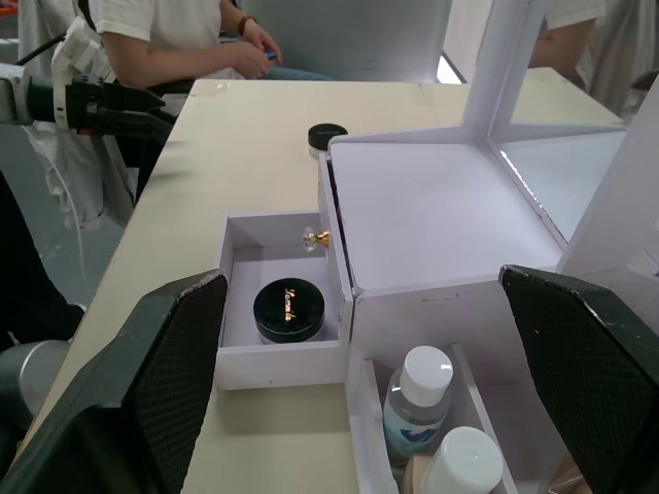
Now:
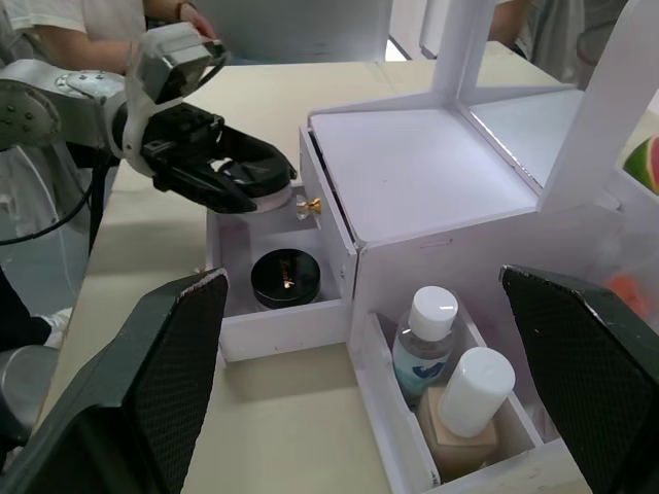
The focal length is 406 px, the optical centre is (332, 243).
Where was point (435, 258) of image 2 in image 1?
[438, 312]
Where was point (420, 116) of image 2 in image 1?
[446, 151]
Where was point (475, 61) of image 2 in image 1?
[510, 97]
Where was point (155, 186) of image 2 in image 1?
moved
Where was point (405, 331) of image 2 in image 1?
[395, 389]
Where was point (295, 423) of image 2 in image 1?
[279, 464]
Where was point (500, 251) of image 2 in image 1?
hidden
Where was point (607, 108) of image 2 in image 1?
[642, 170]
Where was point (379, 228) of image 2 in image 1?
[380, 276]
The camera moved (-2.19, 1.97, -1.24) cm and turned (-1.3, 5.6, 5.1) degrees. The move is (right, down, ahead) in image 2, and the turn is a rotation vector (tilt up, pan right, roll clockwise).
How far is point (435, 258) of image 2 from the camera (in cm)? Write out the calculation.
In image 1: (438, 312)
Lens distortion: small
Corrected for the turn = (438, 312) rotated by (1.3, -5.6, -5.1) degrees = (401, 294)
Disparity in y = 294 - 258 = 36 px
Pixels from centre = 294 - 243 = 51 px
Depth = (focal length · move down - pixels from centre · move ahead) / disparity = (406 · 1.97 - 51 · (-1.24)) / 36 = (799.82 - (-63.24)) / 36 = 863.06 / 36 = 24.0 cm
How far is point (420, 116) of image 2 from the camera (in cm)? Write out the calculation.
In image 1: (446, 151)
Lens distortion: small
Corrected for the turn = (446, 151) rotated by (1.3, -5.6, -5.1) degrees = (396, 135)
Disparity in x = 396 - 420 = -24 px
Pixels from centre = 396 - 332 = 64 px
Depth = (focal length · move right - pixels from centre · move ahead) / disparity = (406 · (-2.19) - 64 · (-1.24)) / (-24) = (-889.14 - (-79.36)) / (-24) = -809.78 / (-24) = 33.7 cm
